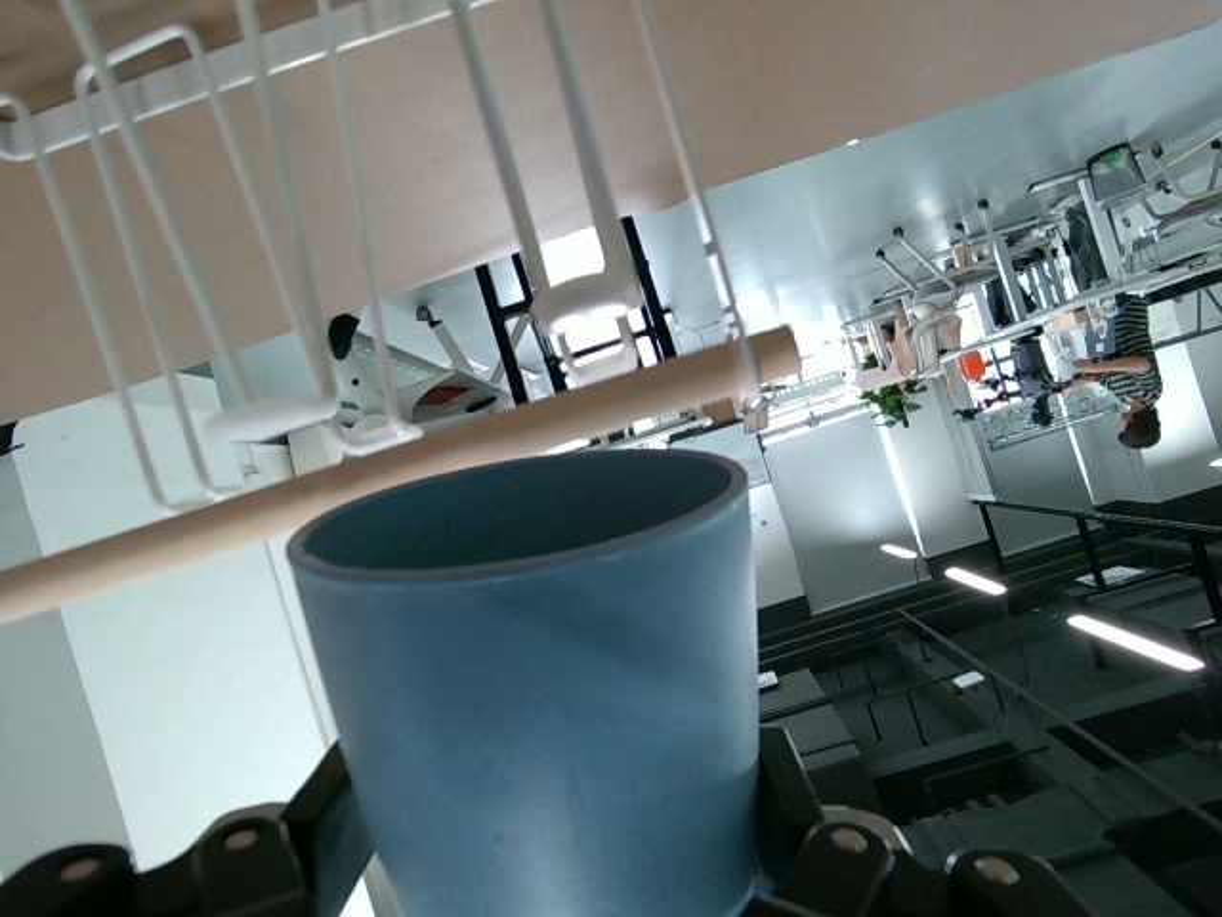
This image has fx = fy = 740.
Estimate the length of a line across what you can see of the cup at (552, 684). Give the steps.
Physical size: about 6.3 cm
Edge pixels: (328, 689), (755, 681)
Size in the image = sqrt((755 - 328)^2 + (689 - 681)^2) = 427 px
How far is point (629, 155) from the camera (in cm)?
44.8
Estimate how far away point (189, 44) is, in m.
0.25
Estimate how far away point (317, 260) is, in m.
0.46
